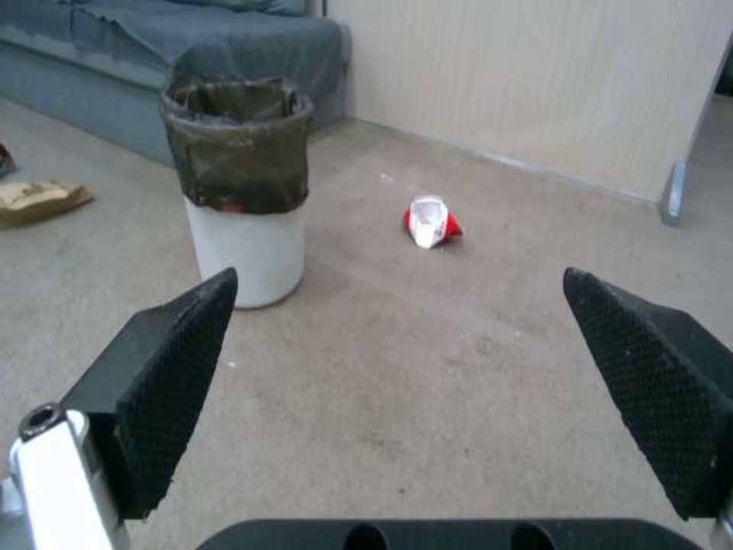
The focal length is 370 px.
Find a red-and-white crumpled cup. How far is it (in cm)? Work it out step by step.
Location: (429, 221)
Edges: (407, 231), (449, 211)
Size in pixels = √((449 − 407)² + (231 − 211)²) = 47 px
Real size ≈ 10.3 cm
Depth = focal length × real size / size in pixels = 370 × 10.3 / 47 = 81.1 cm
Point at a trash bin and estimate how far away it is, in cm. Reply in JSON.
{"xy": [240, 187], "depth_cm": 52.8}
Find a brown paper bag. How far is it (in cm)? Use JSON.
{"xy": [38, 199], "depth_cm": 81.6}
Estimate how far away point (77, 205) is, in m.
0.882
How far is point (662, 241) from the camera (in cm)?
99.4
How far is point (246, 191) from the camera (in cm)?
53.5
